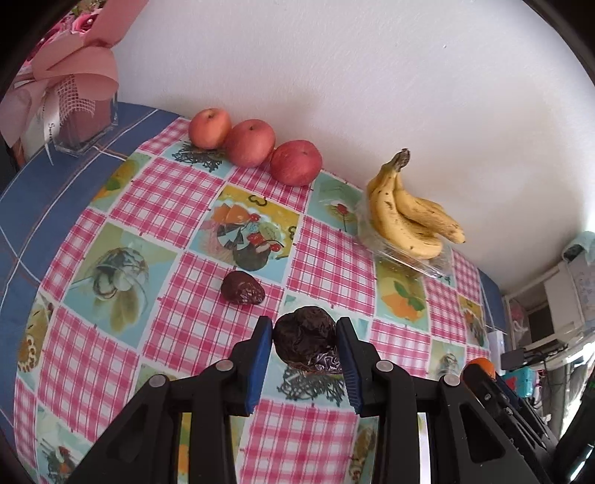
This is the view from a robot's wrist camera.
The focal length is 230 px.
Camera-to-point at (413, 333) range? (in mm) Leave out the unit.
301
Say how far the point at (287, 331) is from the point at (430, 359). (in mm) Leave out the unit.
301
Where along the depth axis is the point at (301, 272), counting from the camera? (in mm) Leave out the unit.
278
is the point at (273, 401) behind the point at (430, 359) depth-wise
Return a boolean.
false
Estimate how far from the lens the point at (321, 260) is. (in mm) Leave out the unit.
297
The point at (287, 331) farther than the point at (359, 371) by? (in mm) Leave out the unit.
42
